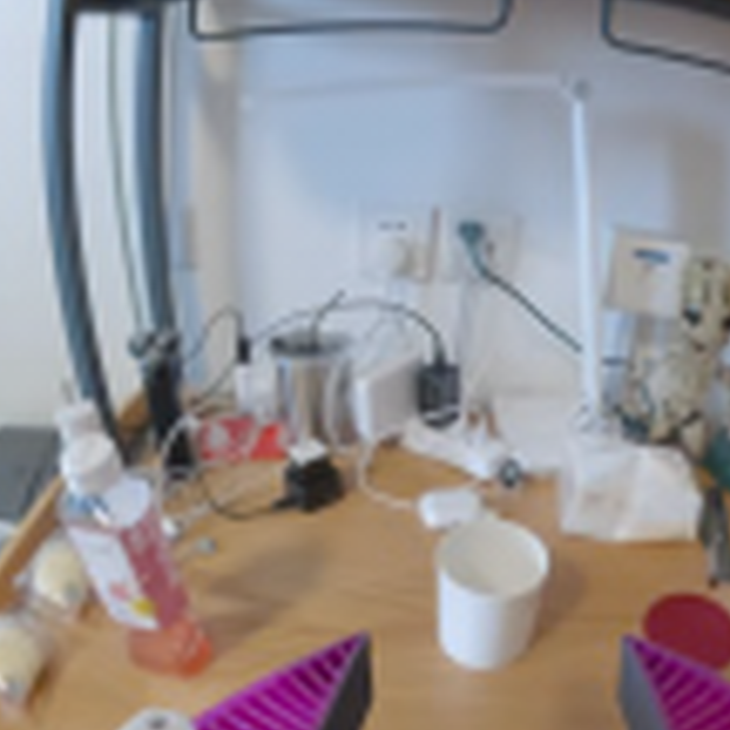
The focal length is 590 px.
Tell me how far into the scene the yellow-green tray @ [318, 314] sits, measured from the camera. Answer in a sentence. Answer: This image doesn't seem to have a yellow-green tray in it.
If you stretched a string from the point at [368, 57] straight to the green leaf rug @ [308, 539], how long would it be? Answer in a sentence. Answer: I don't see any green leaf rug in this image.
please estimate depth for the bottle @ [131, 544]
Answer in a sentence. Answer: In camera coordinates, the bottle @ [131, 544] has a depth of 32.9 cm.
